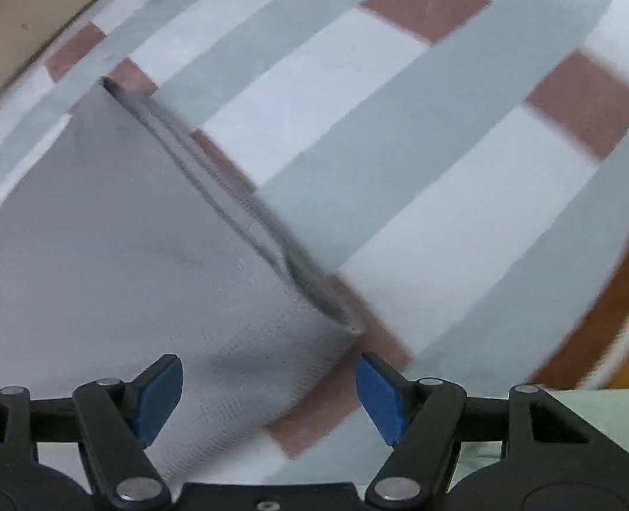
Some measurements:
what is distance of the shirt at [98, 268] to the camera
(Unit: cm)

approx. 23.5 cm

Pixel [428, 236] or pixel [265, 508]: which one is nearer the camera?

pixel [265, 508]

Estimate depth: pixel [153, 69]. (Unit: cm)

approx. 29.4 cm

Find the depth of pixel [338, 346]. (Unit: cm)

approx. 18.1 cm

